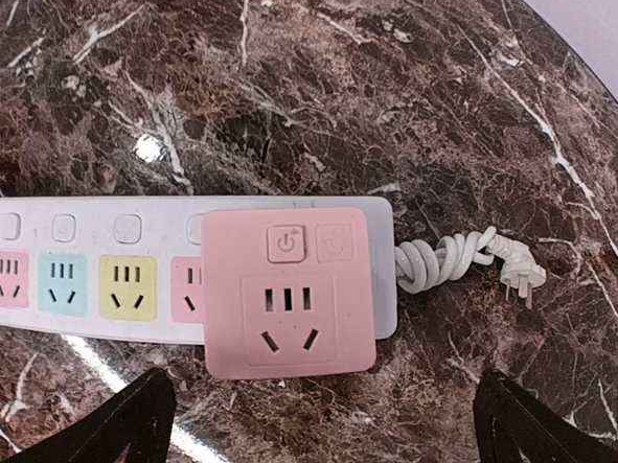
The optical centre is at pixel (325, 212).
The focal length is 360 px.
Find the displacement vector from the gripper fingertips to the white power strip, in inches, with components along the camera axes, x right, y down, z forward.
(-5.6, -1.4, 2.7)
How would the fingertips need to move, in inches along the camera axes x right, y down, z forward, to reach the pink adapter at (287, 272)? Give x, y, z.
(-0.5, -1.2, 1.1)
